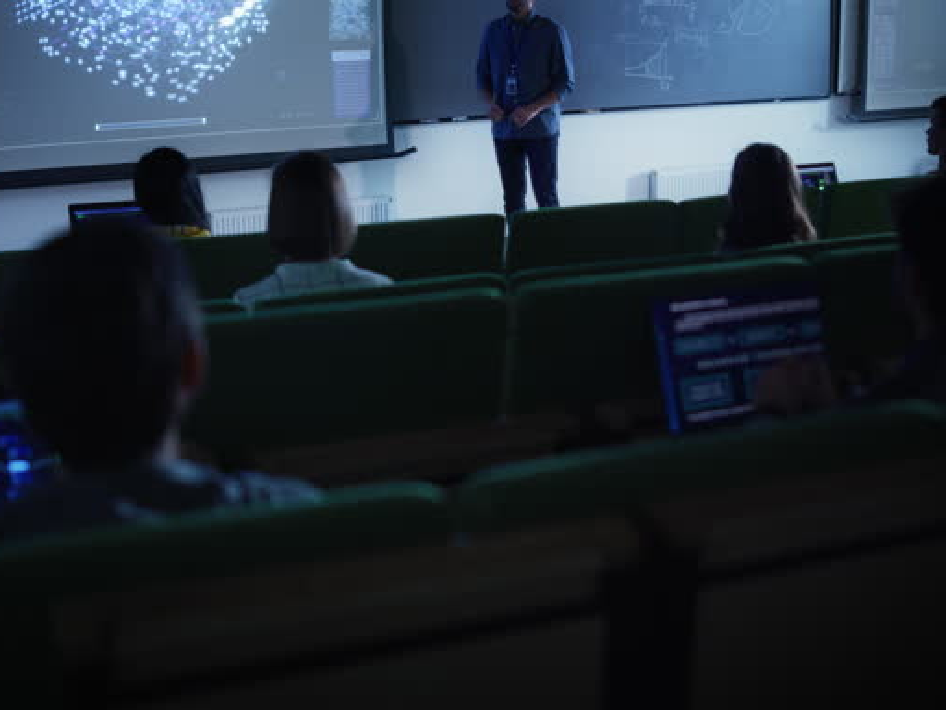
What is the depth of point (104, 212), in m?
4.486
